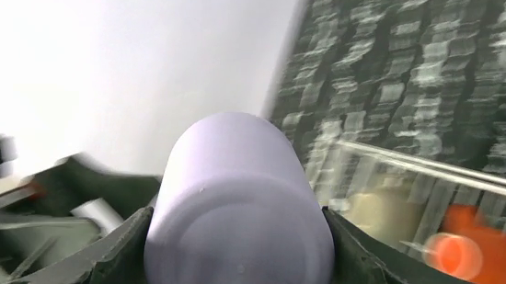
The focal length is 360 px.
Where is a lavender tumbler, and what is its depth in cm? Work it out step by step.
Position in the image: (239, 256)
Edge pixels: (155, 213), (333, 255)
Apparent size = √((333 − 155)² + (255 − 213)²) = 183 px
Real size ≈ 5.6 cm
Distance from the camera = focal length × real size ÷ apparent size = 360 × 5.6 ÷ 183 = 11.0 cm
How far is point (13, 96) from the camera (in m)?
0.661
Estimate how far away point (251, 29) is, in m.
0.812
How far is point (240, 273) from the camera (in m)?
0.109
